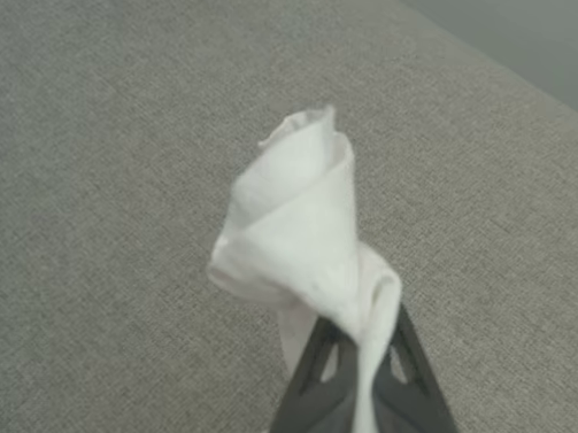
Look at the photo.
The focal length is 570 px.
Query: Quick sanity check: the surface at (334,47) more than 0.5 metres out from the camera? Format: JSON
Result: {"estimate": false}
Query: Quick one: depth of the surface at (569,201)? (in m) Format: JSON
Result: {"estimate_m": 0.267}
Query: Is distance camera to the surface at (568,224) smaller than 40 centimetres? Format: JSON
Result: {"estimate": true}
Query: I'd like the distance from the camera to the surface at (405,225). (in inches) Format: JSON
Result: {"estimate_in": 9.8}
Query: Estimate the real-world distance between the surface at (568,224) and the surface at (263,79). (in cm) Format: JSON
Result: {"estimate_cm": 16.8}
